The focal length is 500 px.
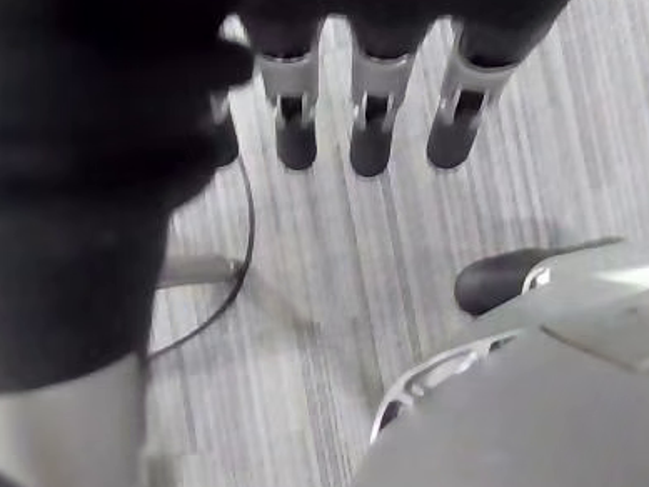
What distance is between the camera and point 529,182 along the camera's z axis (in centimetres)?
57.5

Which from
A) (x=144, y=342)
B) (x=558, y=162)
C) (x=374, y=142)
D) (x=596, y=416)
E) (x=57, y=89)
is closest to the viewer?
(x=57, y=89)

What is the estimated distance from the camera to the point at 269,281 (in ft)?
2.076

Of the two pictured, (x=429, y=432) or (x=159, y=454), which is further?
(x=159, y=454)

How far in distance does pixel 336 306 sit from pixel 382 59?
0.501 m

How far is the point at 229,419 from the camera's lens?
24.65 inches

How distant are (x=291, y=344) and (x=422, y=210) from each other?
0.745 ft

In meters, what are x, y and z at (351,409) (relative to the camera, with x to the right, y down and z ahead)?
(0.032, 0.197, 0.592)

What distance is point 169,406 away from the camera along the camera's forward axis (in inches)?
25.49

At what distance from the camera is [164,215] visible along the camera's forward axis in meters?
0.067

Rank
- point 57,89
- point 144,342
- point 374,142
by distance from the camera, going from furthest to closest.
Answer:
point 374,142 > point 144,342 > point 57,89

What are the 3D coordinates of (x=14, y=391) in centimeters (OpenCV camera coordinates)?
(-4.7, 2.2, 7.3)

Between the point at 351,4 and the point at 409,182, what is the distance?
544 millimetres

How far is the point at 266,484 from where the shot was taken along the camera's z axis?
1.982ft

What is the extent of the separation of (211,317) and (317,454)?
21.6 cm

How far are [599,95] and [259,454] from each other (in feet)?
1.857

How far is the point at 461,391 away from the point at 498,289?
14.64 inches

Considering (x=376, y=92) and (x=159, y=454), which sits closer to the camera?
(x=376, y=92)

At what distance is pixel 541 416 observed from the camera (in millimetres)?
130

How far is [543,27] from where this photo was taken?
92 mm

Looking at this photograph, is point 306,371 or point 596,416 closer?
point 596,416

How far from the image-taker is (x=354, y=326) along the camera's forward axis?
60.3 centimetres

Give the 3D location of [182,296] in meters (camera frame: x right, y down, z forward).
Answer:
(-0.188, 0.070, 0.661)
